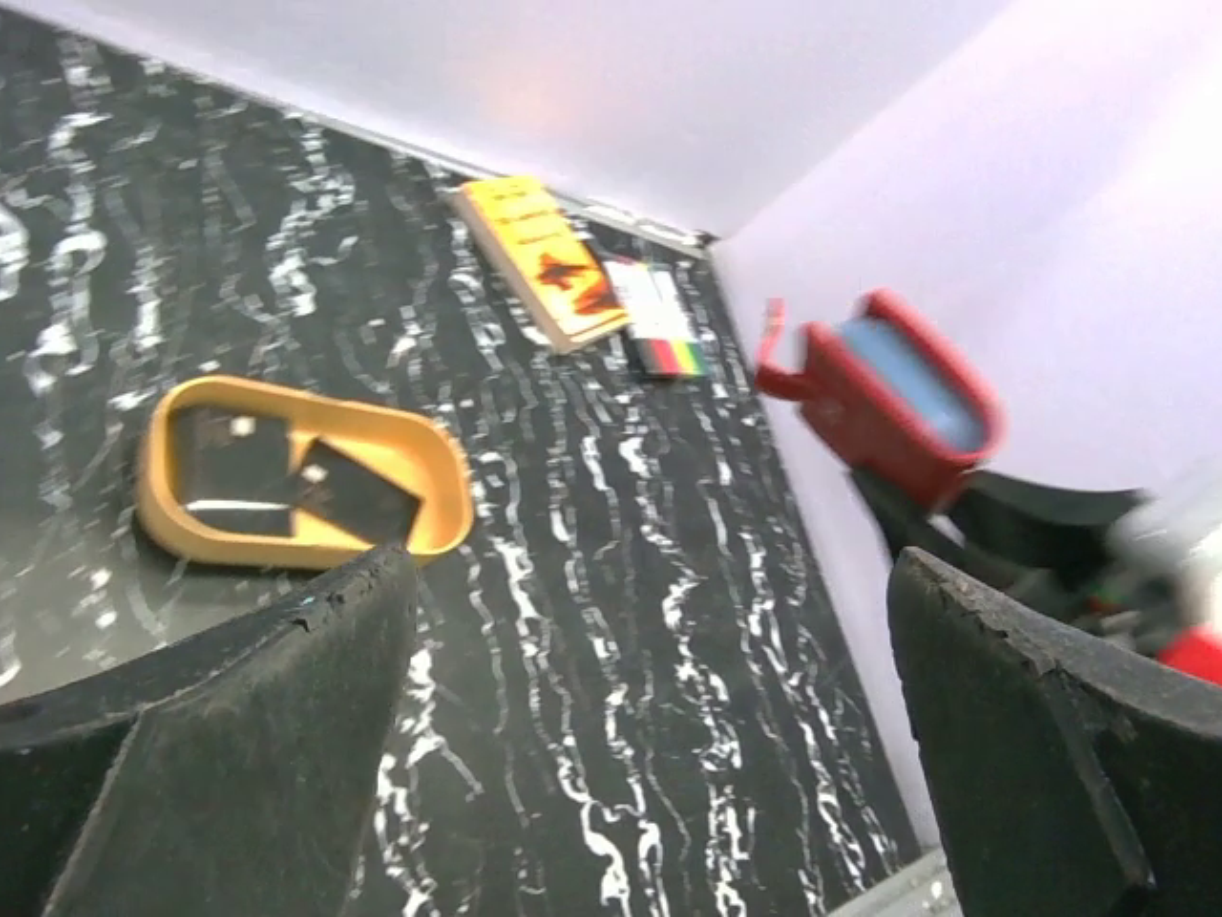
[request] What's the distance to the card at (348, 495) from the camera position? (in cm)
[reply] It's about 53.8 cm away.
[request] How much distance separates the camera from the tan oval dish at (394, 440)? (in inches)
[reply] It's roughly 22.4 in from the lens.
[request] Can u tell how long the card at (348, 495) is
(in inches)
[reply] Somewhere around 3.1 in.
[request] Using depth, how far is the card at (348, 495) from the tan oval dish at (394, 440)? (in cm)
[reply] Looks like 5.2 cm.
